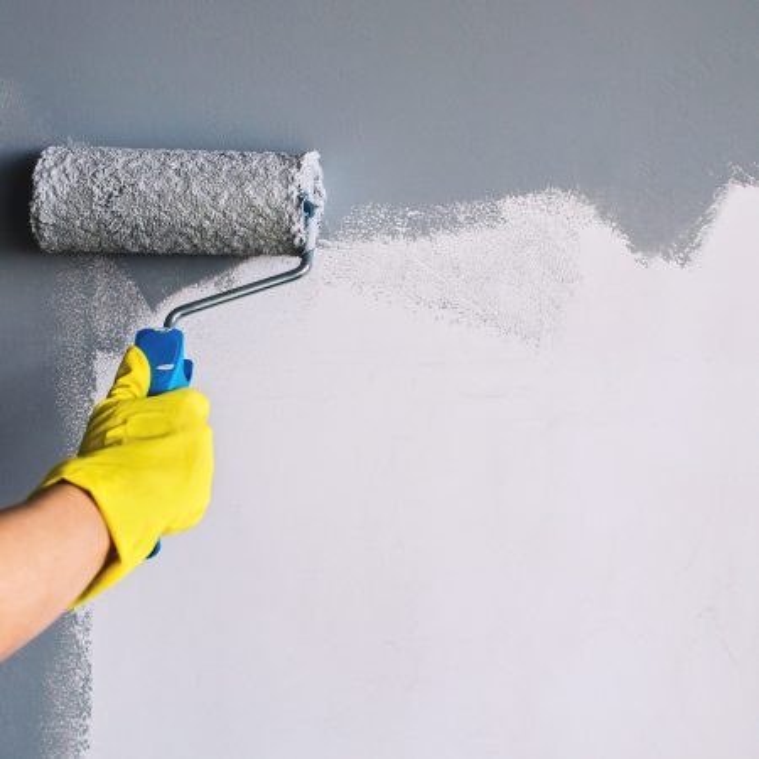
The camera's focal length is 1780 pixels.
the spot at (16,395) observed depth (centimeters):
142.8
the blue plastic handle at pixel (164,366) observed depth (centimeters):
128.6
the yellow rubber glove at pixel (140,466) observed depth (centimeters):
119.4
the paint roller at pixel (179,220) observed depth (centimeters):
133.0
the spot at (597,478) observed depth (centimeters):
138.5
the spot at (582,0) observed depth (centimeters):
135.8
